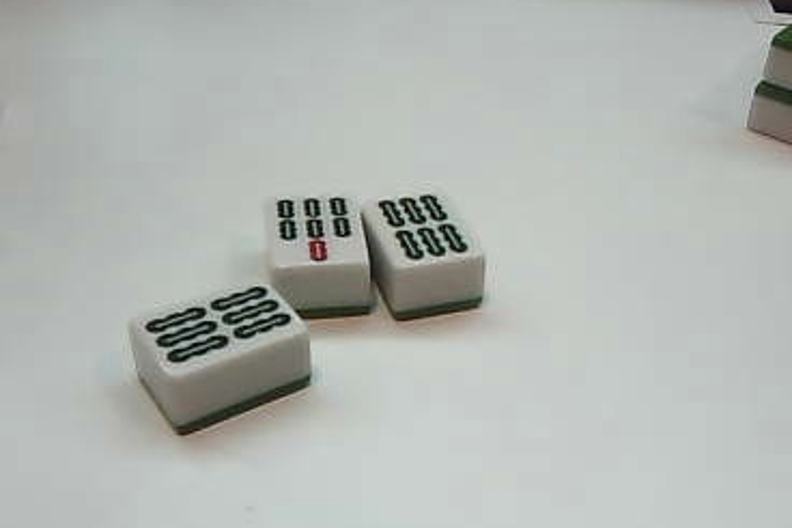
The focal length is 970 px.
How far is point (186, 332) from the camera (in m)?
0.284
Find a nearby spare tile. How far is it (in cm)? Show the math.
Pixel: (308, 285)
Opposite edges: (267, 259), (368, 253)
Size in the image = sqrt((368 - 267)**2 + (259 - 253)**2) = 101 px
Physical size ~ 3.3 cm
Depth = focal length * physical size / size in the image = 970 * 3.3 / 101 = 31.7 cm
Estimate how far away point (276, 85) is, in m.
0.470
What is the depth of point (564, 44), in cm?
52.8
